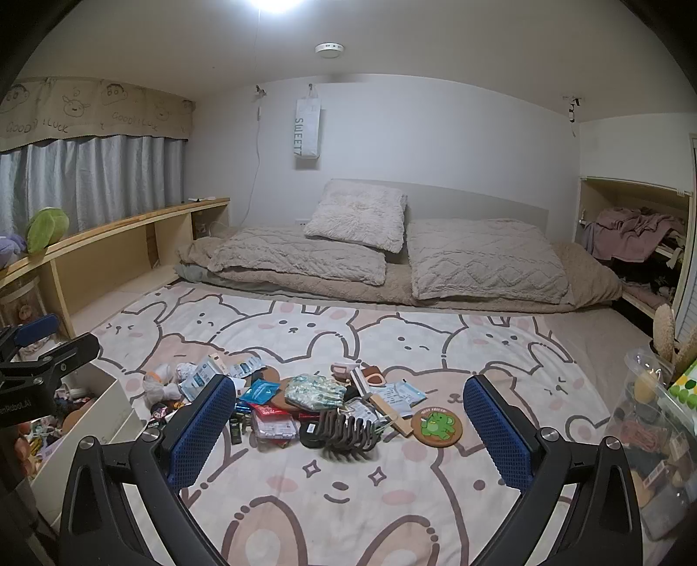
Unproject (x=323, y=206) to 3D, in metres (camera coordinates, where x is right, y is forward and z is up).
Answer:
(-0.112, 1.062, 0.388)

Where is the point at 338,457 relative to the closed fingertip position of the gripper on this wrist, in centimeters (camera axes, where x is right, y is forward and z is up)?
(-2.1, 24.6, -21.2)

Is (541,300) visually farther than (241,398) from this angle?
Yes

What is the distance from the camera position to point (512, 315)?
31.94 inches

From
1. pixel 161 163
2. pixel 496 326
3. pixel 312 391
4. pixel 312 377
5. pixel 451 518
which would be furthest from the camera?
pixel 161 163

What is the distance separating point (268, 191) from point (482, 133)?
1.118 metres

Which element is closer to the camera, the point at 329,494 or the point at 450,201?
the point at 329,494

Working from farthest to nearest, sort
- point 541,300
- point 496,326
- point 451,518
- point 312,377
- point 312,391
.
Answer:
point 541,300, point 496,326, point 312,377, point 312,391, point 451,518

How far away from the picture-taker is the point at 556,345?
0.618m

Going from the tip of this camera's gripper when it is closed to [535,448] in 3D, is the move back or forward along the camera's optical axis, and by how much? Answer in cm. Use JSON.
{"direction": "back", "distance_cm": 6.8}

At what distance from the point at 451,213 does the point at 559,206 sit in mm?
675

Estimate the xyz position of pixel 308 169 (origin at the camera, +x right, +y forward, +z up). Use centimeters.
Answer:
(-20.9, 119.4, 63.9)

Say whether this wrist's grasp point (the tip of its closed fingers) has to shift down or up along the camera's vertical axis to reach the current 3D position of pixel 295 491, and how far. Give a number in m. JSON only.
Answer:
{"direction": "down", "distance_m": 0.237}

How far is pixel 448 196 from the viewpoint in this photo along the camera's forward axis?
1.165m

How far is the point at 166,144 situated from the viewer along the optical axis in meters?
1.000

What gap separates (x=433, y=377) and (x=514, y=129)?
128.3 cm

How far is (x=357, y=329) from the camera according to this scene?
747 millimetres

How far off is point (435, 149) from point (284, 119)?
2.477 feet

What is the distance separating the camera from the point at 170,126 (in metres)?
0.958

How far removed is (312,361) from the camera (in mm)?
612

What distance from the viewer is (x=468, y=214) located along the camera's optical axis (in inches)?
46.62

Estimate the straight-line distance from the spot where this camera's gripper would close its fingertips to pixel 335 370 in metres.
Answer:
0.435

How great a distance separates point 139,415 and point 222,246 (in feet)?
2.436

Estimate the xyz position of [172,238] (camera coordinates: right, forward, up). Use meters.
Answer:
(-0.832, 1.031, 0.288)

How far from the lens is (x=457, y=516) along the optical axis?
0.261 metres

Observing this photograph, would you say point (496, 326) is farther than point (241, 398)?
Yes

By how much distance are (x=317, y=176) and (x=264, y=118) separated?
44.4cm
